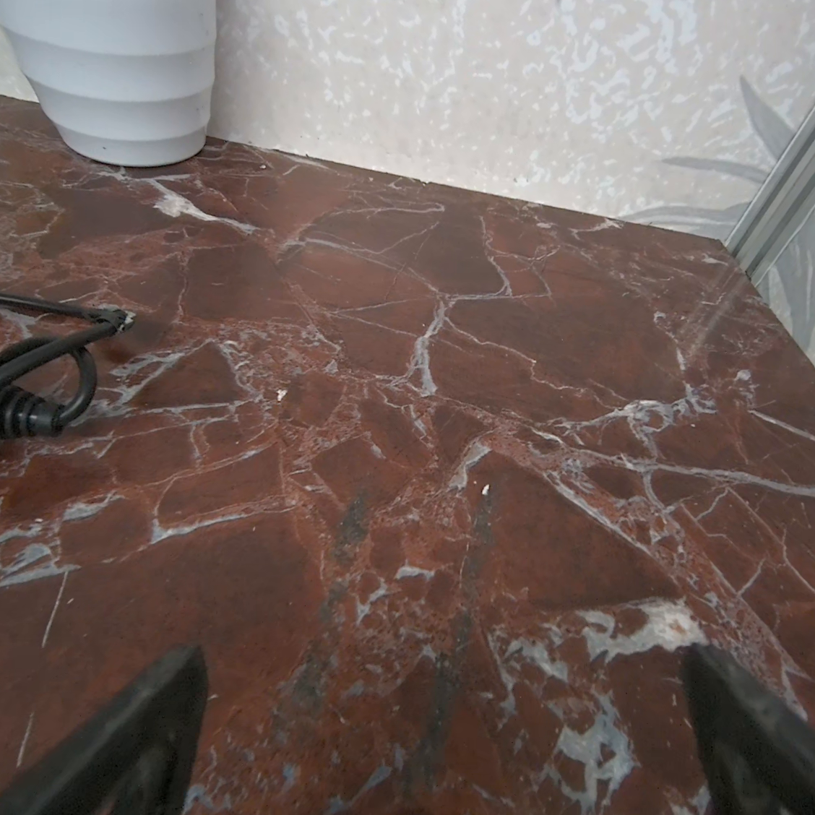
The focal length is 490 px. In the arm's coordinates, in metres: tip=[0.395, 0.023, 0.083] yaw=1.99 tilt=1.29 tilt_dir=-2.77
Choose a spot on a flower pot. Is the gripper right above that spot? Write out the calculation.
Flower pot: pixel (105, 19)
Going straight down, the gripper lands at: (400, 762)
Offset right in the image ≈ -0.189 m
Offset up in the image ≈ 0.278 m
Image right, in the arm's axes = (cos(yaw), sin(yaw)) = (cos(1.99), sin(1.99)) = (-0.407, 0.913)
Image up, in the arm's axes = (-sin(yaw), cos(yaw)) = (-0.913, -0.407)
Move = offset right × image right + offset up × image up = -0.189 × (-0.407, 0.913) + 0.278 × (-0.913, -0.407) = (-0.177, -0.286) m
Target = tip + move = (0.395, 0.023) + (-0.177, -0.286) = (0.218, -0.263) m
Length of the move = √((-0.177)² + (-0.286)²) = 0.336 m
Lined up (within 0.02 m)? 0.336 ≥ 0.02, so no
